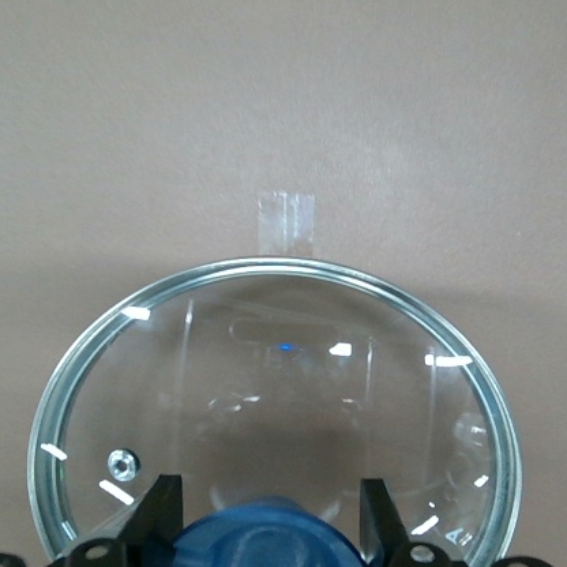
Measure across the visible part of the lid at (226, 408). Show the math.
Physical span ≈ 16.9 cm
Endpoints: (40, 403), (510, 418)
Apparent span = sqrt((510 - 40)^2 + (418 - 403)^2) = 470 px
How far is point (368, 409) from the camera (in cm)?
21.9
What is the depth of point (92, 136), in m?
0.226
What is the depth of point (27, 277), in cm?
23.4
